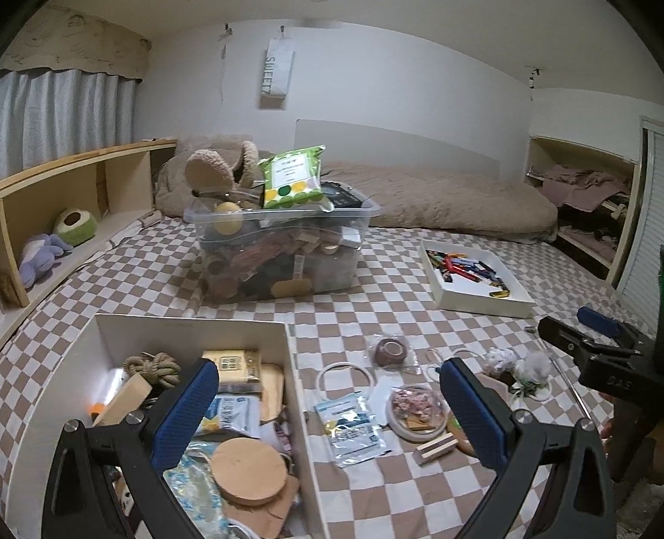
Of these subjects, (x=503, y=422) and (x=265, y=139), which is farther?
(x=265, y=139)

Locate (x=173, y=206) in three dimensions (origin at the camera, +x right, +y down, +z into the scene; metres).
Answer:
(-0.597, -0.247, 0.862)

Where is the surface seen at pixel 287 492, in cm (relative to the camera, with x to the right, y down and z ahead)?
(-3.8, 19.2, 16.7)

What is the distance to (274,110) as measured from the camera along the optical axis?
1073 millimetres

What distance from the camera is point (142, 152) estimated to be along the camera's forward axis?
767 mm

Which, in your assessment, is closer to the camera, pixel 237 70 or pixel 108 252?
pixel 108 252

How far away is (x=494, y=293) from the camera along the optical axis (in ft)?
2.045

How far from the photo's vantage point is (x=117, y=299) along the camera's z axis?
428 millimetres

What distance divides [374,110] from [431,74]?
0.397 meters

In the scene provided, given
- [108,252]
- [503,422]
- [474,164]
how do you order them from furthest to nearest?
1. [474,164]
2. [108,252]
3. [503,422]

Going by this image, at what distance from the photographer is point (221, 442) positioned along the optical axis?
204 millimetres

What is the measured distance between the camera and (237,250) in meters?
0.475

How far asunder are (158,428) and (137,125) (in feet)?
5.132

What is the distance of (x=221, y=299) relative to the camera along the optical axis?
520 millimetres

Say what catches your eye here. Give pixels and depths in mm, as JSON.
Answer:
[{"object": "checked bed cover", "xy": [373, 308], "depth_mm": 539}, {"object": "white box", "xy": [187, 323], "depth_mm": 272}, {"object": "blue-printed sachet", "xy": [353, 425], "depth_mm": 282}]

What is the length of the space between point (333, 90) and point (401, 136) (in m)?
0.408

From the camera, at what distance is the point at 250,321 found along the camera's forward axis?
291 millimetres

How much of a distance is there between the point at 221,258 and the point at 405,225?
0.753m
